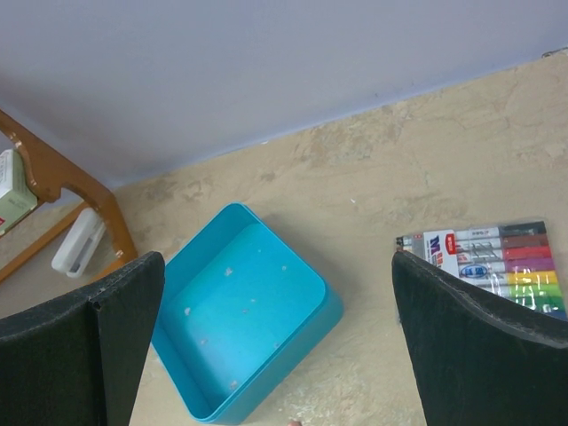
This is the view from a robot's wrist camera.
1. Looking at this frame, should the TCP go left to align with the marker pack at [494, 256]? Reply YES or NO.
NO
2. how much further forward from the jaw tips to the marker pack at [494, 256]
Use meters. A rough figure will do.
0.12
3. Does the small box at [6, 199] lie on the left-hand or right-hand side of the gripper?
left
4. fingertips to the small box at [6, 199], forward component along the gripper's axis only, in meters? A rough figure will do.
0.20
